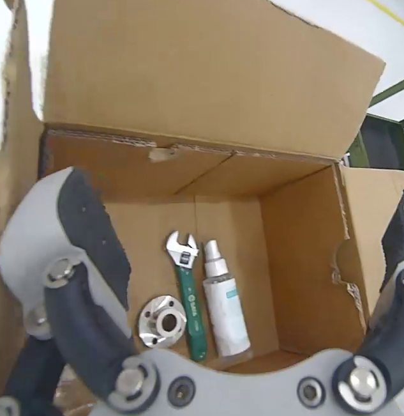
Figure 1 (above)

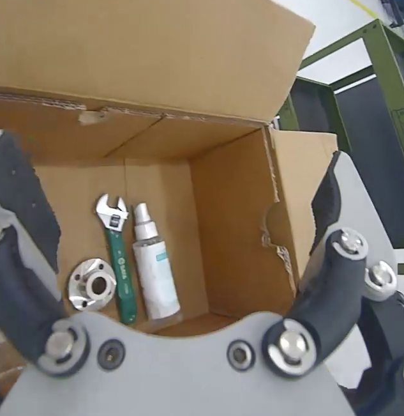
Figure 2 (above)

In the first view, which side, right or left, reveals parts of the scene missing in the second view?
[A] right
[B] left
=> B
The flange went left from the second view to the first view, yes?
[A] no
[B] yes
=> A
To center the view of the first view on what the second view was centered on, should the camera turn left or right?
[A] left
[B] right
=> B
